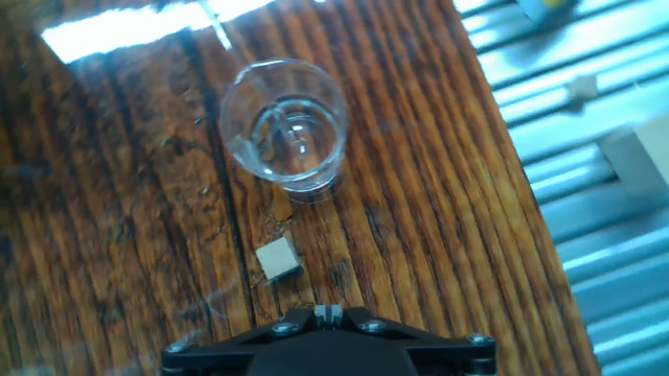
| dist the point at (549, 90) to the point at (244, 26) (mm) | 306 |
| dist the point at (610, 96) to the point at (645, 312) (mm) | 205 |
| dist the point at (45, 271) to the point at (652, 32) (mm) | 628 |
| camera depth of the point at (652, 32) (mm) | 465 |
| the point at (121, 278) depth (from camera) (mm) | 444 |
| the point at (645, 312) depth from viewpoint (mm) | 435 |
